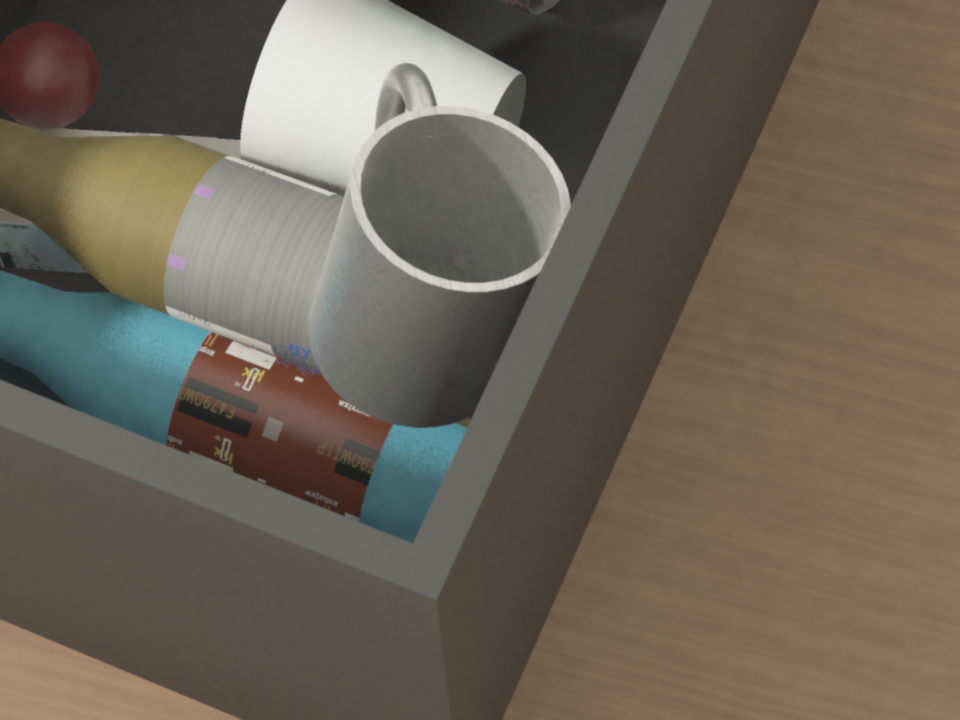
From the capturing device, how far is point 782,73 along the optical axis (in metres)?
1.049

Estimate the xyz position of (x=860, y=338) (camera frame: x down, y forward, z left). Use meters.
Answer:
(-0.008, 1.015, -0.143)

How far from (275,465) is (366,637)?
0.150 metres

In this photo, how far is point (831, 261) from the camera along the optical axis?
3.375ft

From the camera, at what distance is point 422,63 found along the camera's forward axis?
3.091ft

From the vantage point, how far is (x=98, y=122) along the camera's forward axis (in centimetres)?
105.9

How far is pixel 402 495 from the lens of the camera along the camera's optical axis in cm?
93.1

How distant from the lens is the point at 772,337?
1016 millimetres

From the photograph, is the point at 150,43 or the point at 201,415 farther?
the point at 150,43

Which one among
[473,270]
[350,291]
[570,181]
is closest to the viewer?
[350,291]

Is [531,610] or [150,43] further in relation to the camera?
[150,43]

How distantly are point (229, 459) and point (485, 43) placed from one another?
0.220 meters

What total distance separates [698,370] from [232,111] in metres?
0.211

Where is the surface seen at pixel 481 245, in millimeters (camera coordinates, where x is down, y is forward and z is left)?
(-37, 883, 0)

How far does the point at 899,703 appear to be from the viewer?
95.6 cm

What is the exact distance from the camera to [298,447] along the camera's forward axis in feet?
3.078

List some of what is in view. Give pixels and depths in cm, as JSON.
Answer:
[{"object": "mug", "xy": [446, 226], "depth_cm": 88.3}]

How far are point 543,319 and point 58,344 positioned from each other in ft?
0.830
